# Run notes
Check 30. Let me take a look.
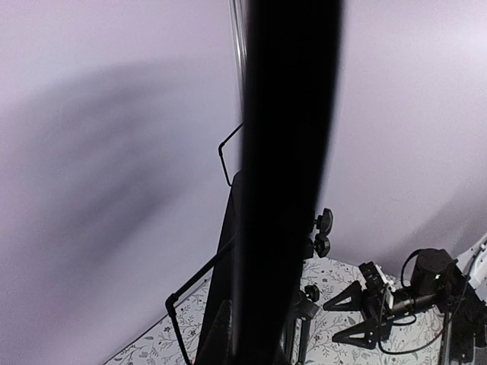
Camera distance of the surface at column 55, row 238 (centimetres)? About 40.0 cm.
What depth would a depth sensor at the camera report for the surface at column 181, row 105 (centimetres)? 61.0 cm.
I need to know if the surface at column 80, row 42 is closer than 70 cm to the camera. yes
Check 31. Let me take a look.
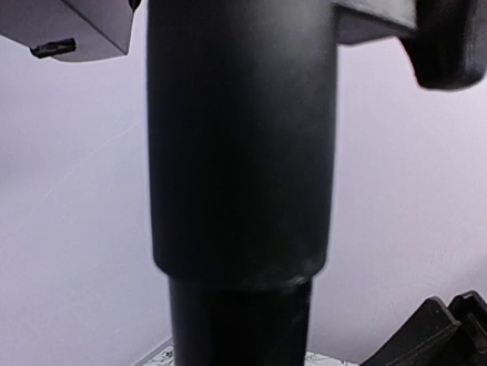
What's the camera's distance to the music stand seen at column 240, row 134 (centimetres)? The depth is 3.7 cm.
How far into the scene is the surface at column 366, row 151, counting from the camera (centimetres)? The depth is 56.5 cm.
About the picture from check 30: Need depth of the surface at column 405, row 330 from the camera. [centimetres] Looks like 49.6 cm.
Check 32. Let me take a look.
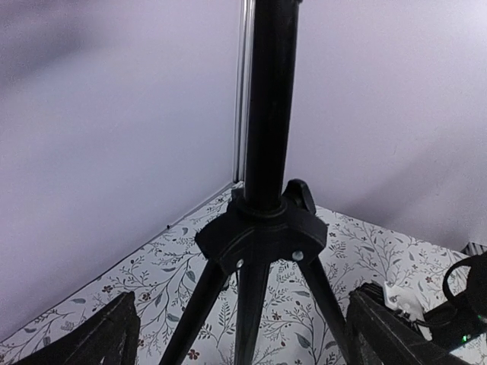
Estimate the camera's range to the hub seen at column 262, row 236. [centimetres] Depth: 10.3 cm.
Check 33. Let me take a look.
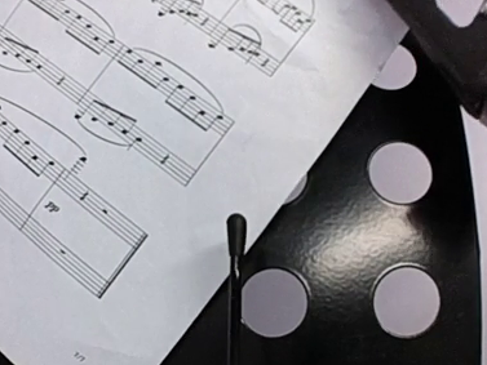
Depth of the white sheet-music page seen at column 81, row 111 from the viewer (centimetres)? It's 16.3 cm away.
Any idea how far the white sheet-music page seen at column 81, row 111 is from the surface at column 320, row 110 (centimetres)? Around 9.1 cm, point to point.
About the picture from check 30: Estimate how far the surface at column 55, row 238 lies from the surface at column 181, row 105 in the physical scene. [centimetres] I get 41.8 cm.
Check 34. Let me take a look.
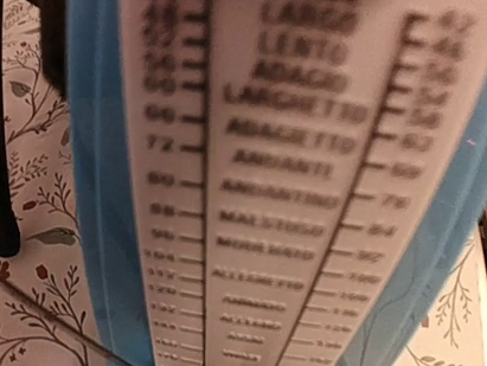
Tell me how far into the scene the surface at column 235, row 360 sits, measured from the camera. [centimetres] Depth: 7.9 cm.
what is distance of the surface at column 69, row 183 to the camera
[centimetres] Estimated at 23.9 cm.
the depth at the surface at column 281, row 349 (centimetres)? I'd say 7.2 cm.
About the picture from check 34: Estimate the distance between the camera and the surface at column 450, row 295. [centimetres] It's 20.0 cm away.
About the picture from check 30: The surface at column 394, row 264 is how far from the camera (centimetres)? Roughly 71.6 cm.
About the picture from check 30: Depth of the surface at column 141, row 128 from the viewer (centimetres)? It's roughly 53.1 cm from the lens.
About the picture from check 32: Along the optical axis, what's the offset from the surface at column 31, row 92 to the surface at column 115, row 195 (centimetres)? Depth difference is 17.8 cm.
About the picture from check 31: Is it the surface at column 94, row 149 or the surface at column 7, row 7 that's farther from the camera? The surface at column 94, row 149 is further.
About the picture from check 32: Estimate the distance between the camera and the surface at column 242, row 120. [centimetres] Roughly 72.6 cm from the viewpoint.
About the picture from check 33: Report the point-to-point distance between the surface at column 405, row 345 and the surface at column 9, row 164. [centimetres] Looks like 17.2 cm.
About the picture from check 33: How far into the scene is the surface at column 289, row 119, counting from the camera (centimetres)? Its depth is about 15.9 cm.
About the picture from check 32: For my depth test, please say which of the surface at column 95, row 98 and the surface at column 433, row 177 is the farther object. The surface at column 433, row 177 is deeper.
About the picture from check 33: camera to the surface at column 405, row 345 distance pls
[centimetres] 14.9 cm from the camera.
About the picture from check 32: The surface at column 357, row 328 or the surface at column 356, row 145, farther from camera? The surface at column 356, row 145, I'd say.
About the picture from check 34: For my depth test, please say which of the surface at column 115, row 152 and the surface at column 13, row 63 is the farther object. The more distant is the surface at column 13, row 63.
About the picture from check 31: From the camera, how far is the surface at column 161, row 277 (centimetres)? Close to 63.6 cm.
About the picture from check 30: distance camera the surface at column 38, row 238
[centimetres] Roughly 37.3 cm.
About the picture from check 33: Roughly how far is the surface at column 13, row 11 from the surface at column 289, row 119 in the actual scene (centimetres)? My estimate is 12.6 cm.
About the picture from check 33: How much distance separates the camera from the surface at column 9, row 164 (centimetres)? Maybe 16.5 cm.
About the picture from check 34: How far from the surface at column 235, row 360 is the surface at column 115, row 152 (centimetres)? roughly 5.4 cm
